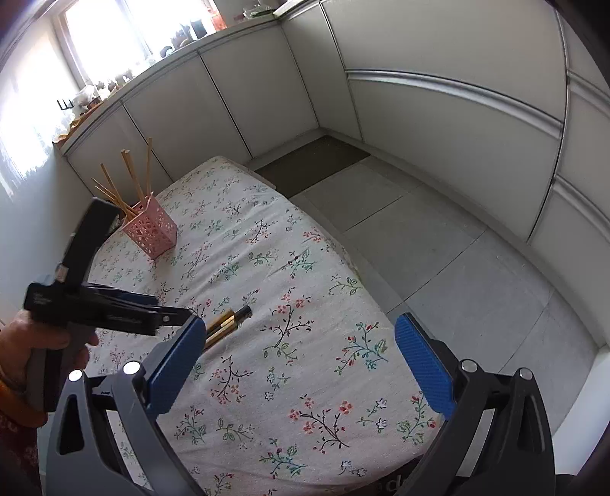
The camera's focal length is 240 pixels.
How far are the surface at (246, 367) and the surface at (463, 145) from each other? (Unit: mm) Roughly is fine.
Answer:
Estimated: 645 mm.
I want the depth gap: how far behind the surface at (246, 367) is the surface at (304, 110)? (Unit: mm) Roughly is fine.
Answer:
The surface at (304, 110) is farther by 840 mm.
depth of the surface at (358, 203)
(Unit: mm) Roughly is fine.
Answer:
The camera is 786 mm from the surface at (358, 203).
